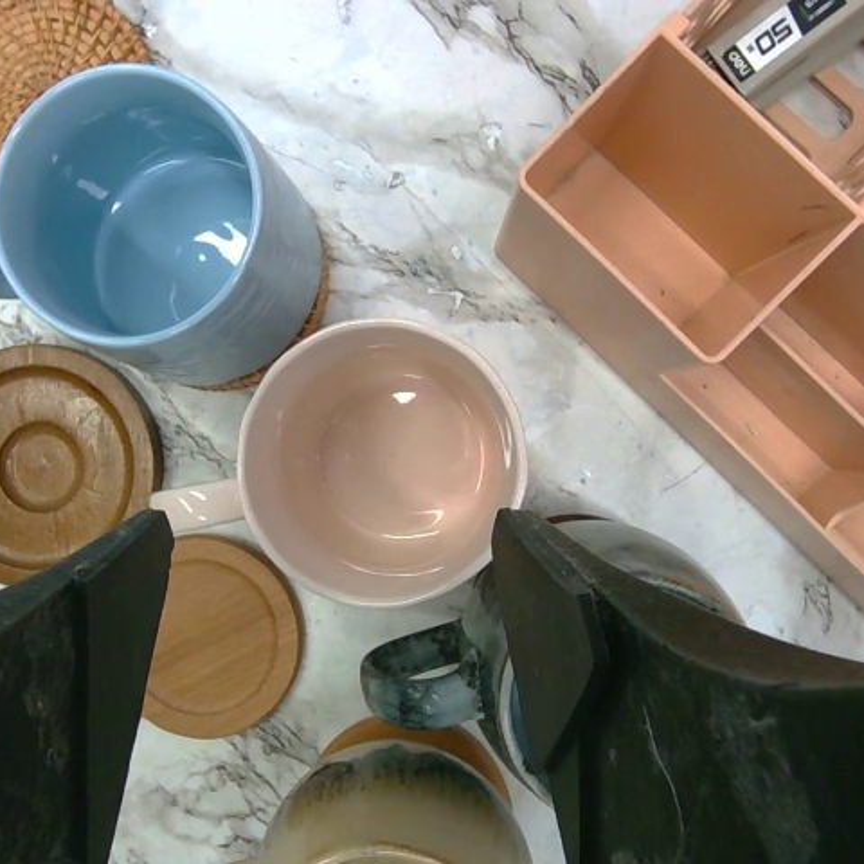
- For my lab report, what is the width of the pink cup seen at [378, 459]?
- Roughly 8.6 cm
- How far back from the lens is the pink cup seen at [378, 459]?
- Roughly 30.1 cm
